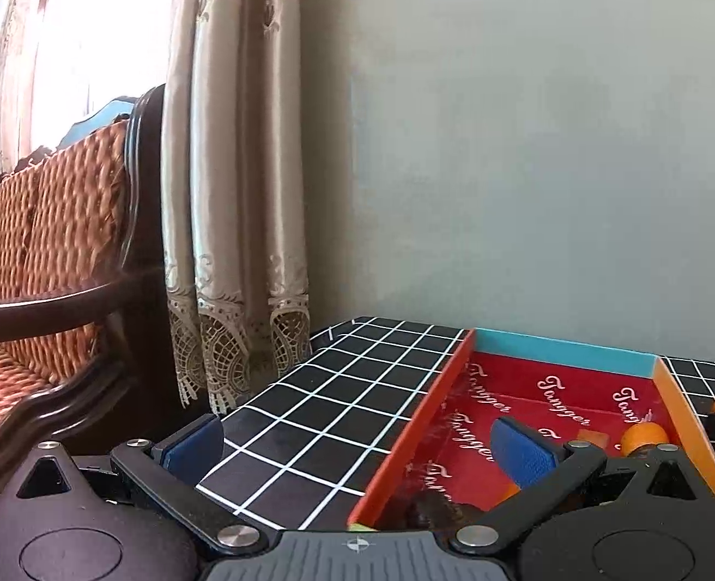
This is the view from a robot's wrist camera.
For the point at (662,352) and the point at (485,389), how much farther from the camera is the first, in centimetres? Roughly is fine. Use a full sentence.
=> How much farther the point at (662,352) is than the point at (485,389) from the camera: 9 cm.
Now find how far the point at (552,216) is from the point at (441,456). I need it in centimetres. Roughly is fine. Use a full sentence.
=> Measured in 3D, the distance from the point at (441,456) to the point at (552,216) is 36 cm.
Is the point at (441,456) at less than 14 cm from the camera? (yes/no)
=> no
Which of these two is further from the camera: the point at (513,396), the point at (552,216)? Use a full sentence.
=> Of the point at (513,396) and the point at (552,216), the one with the larger depth is the point at (552,216).
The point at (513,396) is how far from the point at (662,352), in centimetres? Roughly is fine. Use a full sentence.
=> The real-world distance between the point at (662,352) and the point at (513,396) is approximately 29 cm.
